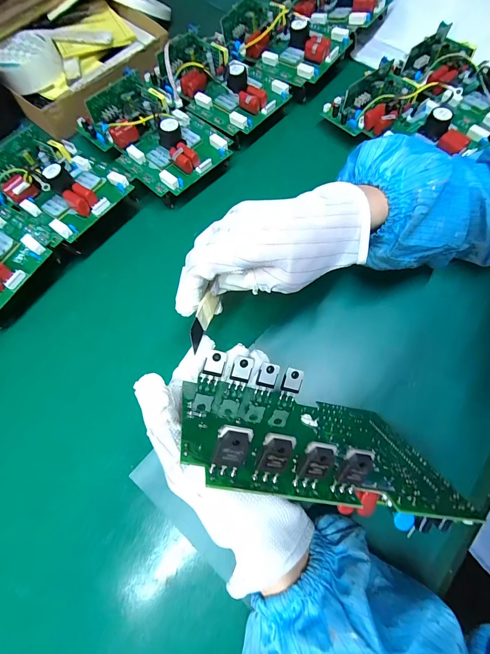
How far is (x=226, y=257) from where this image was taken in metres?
0.210

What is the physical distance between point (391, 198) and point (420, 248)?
53 millimetres

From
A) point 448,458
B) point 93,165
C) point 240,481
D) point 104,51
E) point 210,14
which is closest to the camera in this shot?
point 240,481

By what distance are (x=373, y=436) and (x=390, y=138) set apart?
9.66 inches

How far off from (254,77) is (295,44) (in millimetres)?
70

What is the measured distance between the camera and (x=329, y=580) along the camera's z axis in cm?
18.0

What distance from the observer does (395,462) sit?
21.3 cm

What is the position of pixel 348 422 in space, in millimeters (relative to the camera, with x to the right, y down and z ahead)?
(83, 77, 252)

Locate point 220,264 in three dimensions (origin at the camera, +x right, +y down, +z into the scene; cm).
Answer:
(-1.7, -4.2, 21.1)

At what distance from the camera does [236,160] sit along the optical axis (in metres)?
0.411

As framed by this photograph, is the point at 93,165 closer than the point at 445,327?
No

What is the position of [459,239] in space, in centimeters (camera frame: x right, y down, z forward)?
(18.7, -7.7, 27.3)

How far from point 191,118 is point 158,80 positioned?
3.64 inches

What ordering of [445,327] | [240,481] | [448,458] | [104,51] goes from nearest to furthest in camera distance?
[240,481] → [448,458] → [445,327] → [104,51]

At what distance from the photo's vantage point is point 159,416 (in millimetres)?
180

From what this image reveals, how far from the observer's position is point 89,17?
0.450 meters

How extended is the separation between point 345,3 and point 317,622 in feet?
2.291

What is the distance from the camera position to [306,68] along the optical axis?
0.409 meters

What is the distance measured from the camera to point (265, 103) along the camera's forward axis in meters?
0.399

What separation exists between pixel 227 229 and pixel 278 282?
0.173ft

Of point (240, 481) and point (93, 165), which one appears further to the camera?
point (93, 165)

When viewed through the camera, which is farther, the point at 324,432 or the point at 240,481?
the point at 324,432

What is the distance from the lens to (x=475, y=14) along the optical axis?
1.713ft
